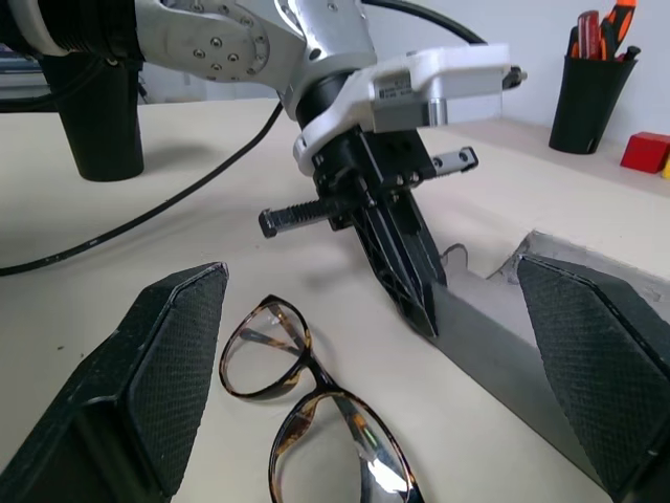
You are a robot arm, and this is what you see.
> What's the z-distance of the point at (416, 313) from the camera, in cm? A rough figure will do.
Its depth is about 21 centimeters.
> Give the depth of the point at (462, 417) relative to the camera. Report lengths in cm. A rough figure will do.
17 centimeters.
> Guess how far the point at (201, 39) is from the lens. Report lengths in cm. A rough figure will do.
About 21 centimeters from the camera.
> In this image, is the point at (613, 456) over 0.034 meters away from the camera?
Yep
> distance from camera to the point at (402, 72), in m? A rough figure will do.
Roughly 0.15 meters.
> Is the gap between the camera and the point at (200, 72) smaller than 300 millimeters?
Yep
